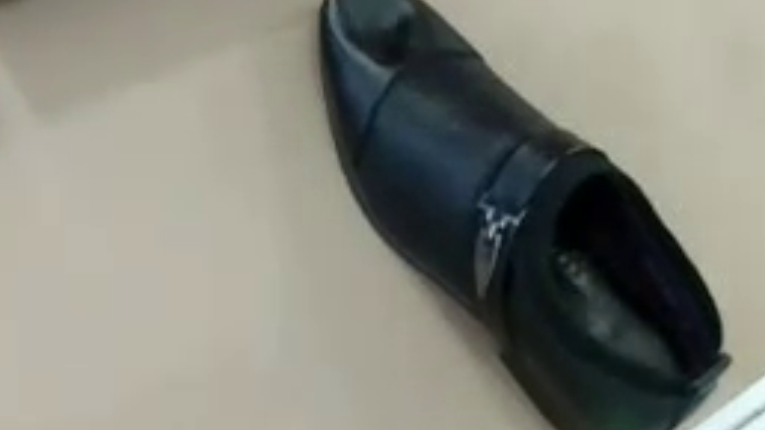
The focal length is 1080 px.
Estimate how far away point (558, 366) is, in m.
0.468
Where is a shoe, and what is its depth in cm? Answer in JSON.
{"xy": [502, 206], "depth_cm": 46.5}
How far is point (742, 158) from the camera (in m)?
0.592
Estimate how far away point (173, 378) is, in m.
0.492
